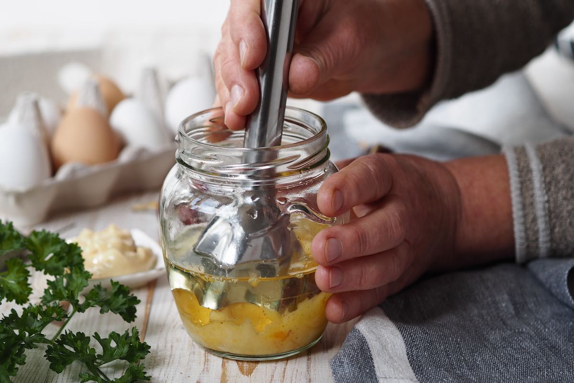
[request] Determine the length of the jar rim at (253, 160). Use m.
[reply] 0.071
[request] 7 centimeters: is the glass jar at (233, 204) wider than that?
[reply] Yes.
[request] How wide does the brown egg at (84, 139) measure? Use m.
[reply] 0.041
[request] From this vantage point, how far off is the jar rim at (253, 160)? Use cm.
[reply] 43.3
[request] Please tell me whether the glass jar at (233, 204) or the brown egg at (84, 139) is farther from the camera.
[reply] brown egg
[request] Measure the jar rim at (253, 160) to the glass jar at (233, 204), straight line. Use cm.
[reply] 2.4
